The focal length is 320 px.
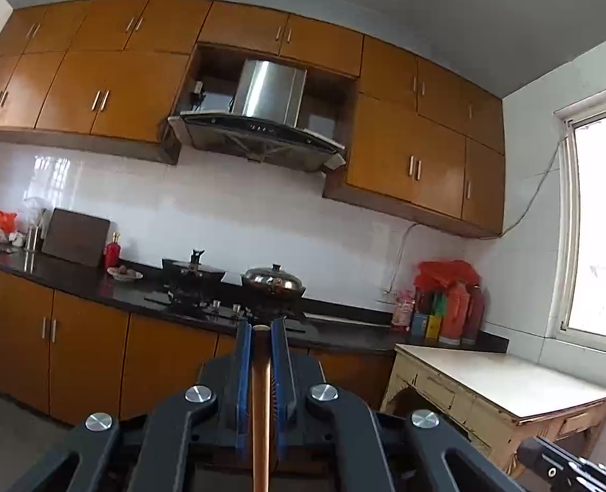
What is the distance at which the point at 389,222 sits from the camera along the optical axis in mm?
1992

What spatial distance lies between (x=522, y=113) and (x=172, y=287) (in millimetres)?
2372

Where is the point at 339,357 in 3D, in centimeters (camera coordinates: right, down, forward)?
(16.4, 46.8, 131.3)

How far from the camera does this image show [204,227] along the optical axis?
175.6cm

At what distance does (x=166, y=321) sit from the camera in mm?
1169

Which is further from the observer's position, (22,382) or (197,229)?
(197,229)

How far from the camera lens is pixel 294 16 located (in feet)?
4.98

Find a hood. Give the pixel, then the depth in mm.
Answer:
(263, 119), 1379 mm

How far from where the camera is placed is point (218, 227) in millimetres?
1772

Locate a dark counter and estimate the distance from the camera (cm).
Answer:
(96,284), 125.7 cm

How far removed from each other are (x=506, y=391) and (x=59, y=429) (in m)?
1.82

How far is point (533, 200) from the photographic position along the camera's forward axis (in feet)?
5.01

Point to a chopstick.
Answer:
(261, 459)

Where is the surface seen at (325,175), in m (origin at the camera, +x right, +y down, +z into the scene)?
(0.138, -0.419, 1.910)

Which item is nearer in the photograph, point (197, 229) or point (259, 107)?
point (259, 107)

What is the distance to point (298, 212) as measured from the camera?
1.87m

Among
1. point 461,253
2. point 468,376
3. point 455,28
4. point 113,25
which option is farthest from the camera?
point 461,253

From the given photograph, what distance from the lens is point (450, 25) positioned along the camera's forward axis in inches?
58.06

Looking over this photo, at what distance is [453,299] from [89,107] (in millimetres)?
2209

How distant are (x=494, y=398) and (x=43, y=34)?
2.79 m
